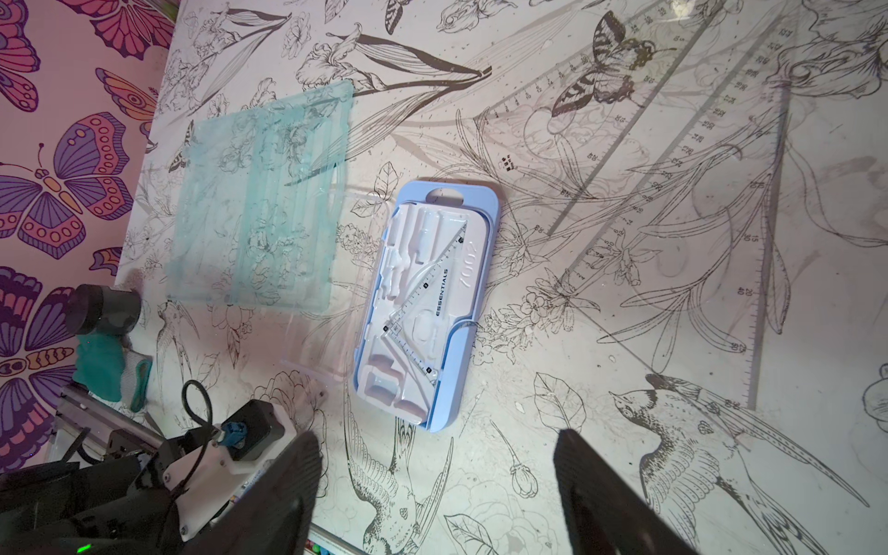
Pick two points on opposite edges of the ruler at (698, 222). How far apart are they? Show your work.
True size: about 23.2 cm
Edges: (650, 364), (765, 29)
Apparent size = sqrt((765 - 650)^2 + (364 - 29)^2) = 354 px
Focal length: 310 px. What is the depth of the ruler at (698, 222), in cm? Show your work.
Distance = focal length * true size / apparent size = 310 * 23.2 / 354 = 20.3 cm
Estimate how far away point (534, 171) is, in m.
0.269
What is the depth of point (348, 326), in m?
0.326
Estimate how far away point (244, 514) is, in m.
0.065
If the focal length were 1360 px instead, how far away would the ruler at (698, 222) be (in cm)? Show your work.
Distance = focal length * true size / apparent size = 1360 * 23.2 / 354 = 89.1 cm
